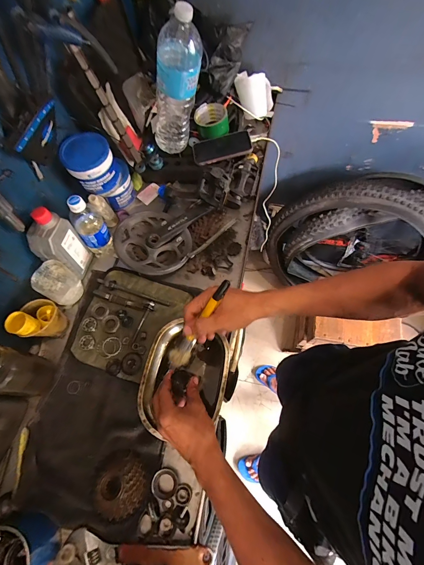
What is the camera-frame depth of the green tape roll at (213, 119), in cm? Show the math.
Opposite edges: (211, 102), (211, 139)
True size parallel to the image plane ≈ 9.9 cm
Size in pixels = 139 − 102 = 37 px
Focal length ≈ 280 px
Distance = focal length × true size / size in pixels = 280 × 9.9 / 37 = 74.9 cm
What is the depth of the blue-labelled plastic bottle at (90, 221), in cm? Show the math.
Opposite edges: (70, 195), (108, 253)
True size parallel to the image plane ≈ 15.6 cm
Size in pixels = √((108 − 70)² + (253 − 195)²) = 69 px
Distance = focal length × true size / size in pixels = 280 × 15.6 / 69 = 63.3 cm
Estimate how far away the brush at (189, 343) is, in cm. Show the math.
Opposite edges: (230, 285), (169, 367)
True size parallel to the image plane ≈ 16.1 cm
Size in pixels = √((230 − 169)² + (367 − 285)²) = 102 px
Distance = focal length × true size / size in pixels = 280 × 16.1 / 102 = 44.2 cm
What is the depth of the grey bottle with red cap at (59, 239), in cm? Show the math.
Opposite edges: (30, 226), (91, 261)
True size parallel to the image plane ≈ 15.1 cm
Size in pixels = √((91 − 30)² + (261 − 226)²) = 70 px
Distance = focal length × true size / size in pixels = 280 × 15.1 / 70 = 60.4 cm
